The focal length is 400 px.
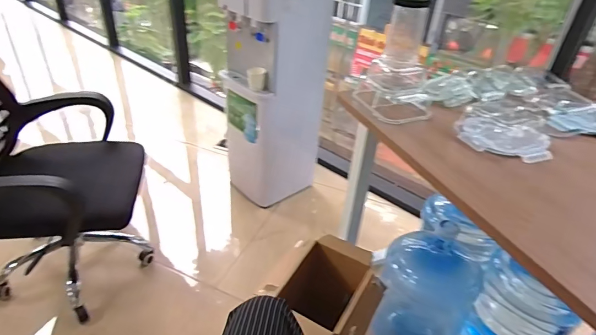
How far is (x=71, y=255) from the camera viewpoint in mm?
1313

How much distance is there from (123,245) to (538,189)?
1.293 metres

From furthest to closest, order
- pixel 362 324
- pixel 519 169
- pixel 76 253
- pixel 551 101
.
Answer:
pixel 76 253, pixel 551 101, pixel 362 324, pixel 519 169

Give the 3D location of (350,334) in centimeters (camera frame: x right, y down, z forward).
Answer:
(12.1, 39.2, 94.6)

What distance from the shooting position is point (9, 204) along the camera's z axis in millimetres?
1055

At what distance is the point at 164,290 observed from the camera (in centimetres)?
138.0

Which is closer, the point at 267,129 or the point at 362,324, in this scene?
the point at 362,324

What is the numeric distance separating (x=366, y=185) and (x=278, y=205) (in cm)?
57.0

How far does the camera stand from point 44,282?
1.267 metres

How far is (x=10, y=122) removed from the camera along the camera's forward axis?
1239 millimetres

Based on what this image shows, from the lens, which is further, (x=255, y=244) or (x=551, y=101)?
(x=255, y=244)

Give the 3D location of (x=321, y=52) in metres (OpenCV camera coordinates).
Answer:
(0.088, -0.458, 1.642)

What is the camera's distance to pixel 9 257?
1.278 meters

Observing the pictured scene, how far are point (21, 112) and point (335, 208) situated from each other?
1.312m

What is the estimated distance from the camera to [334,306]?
103.1 cm

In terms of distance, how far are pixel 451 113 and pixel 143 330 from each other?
1.113 metres

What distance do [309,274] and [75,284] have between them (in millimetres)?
774

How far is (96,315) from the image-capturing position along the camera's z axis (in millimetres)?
1236

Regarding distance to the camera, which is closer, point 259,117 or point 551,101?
point 551,101

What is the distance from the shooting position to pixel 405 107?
1018mm

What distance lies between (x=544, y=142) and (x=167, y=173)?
6.302 feet

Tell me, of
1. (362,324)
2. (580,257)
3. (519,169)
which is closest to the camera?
(580,257)

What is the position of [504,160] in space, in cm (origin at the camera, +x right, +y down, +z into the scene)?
(42.4, -1.4, 88.3)
